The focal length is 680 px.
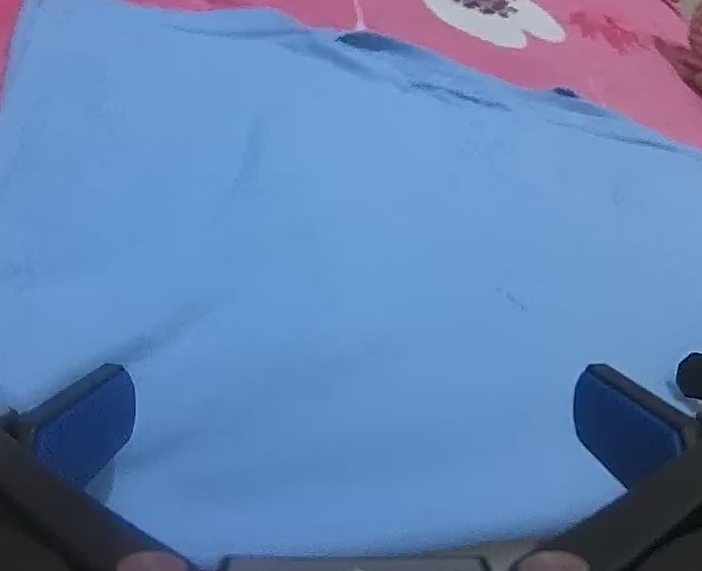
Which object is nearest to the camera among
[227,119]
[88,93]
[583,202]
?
[88,93]

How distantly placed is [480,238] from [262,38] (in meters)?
0.155

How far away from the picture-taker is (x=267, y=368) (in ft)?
0.656

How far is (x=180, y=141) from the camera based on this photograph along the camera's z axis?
0.253 metres

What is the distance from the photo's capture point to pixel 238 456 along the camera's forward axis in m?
0.180

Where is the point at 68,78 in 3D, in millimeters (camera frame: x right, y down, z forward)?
(-112, -79, 243)

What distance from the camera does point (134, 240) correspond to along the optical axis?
0.210 meters

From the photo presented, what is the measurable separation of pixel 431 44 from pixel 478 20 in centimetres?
10.9

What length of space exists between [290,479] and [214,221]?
96 millimetres

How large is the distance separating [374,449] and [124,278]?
0.295 feet

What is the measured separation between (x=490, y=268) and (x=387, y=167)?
2.52 inches

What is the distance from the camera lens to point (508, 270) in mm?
273

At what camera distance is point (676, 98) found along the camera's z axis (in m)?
0.631

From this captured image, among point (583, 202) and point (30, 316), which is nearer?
point (30, 316)

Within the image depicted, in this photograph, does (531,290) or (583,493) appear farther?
(531,290)

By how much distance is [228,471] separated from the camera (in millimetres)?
176

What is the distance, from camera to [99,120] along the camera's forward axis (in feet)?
0.779

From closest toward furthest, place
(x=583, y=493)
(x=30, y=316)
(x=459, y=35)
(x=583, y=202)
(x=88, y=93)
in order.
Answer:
(x=30, y=316) < (x=583, y=493) < (x=88, y=93) < (x=583, y=202) < (x=459, y=35)

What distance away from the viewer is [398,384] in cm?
21.4

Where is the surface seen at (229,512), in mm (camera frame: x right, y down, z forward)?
(-32, 60, 170)

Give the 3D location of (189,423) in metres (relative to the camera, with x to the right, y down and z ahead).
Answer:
(-0.044, 0.038, 0.180)

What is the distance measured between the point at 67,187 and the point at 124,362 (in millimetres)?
67

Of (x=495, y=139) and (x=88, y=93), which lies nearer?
(x=88, y=93)
